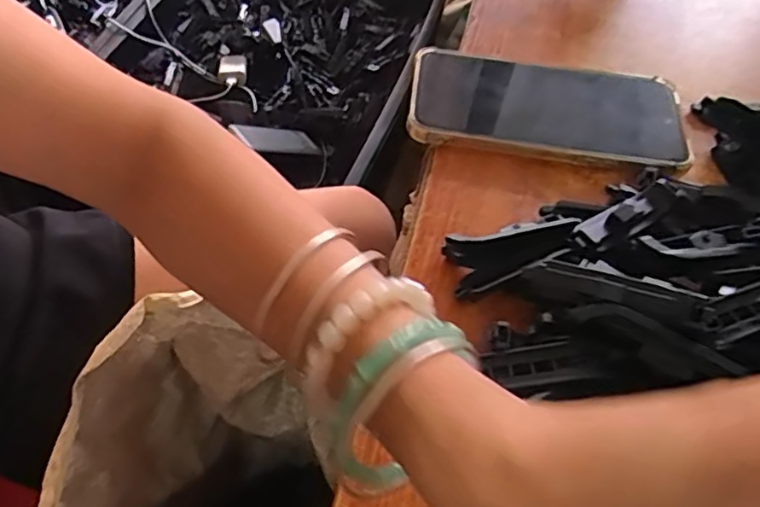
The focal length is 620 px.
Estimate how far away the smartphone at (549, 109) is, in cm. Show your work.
Edges: (411, 93), (683, 124)
True span across the line of sight ~ 17.7 cm
Apparent span = sqrt((683 - 411)**2 + (124 - 93)**2) = 274 px
Distance from the camera = focal length * true span / apparent span = 620 * 17.7 / 274 = 40.1 cm
